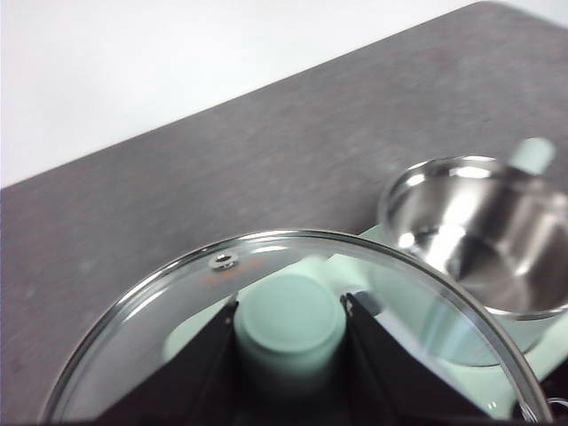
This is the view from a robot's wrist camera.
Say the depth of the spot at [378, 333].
Approximately 9.4 cm
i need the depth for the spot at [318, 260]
Approximately 17.7 cm
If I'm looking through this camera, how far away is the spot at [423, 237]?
Approximately 39.8 cm
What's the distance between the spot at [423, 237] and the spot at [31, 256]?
Approximately 44.5 cm
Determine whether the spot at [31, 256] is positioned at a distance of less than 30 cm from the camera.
No
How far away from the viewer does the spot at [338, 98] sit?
Approximately 66.4 cm
